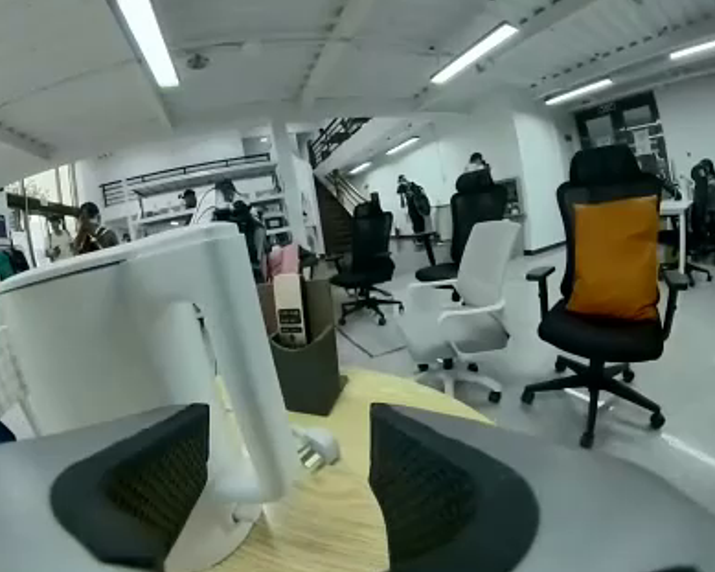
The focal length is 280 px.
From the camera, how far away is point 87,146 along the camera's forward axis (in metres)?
2.316

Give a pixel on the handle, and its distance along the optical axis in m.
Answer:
(223,354), 0.117 m

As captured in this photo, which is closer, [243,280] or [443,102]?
[243,280]

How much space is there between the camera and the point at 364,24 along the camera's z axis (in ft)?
6.923

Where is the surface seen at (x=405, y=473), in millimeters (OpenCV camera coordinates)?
(17, 56, 78)

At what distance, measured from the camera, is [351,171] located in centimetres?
523.7

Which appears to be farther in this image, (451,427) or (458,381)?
(458,381)

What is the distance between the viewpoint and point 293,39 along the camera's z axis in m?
2.064

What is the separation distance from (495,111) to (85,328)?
17.543 ft

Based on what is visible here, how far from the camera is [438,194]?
15.735 ft

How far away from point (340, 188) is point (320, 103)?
5.388ft

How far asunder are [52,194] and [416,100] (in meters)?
6.545

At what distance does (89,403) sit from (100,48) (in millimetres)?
2889

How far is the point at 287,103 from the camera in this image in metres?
3.397

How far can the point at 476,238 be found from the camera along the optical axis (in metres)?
1.478

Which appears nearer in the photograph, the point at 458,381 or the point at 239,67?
the point at 458,381

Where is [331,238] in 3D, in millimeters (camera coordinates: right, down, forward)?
(-461, -887, 5115)

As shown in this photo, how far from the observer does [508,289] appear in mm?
3039
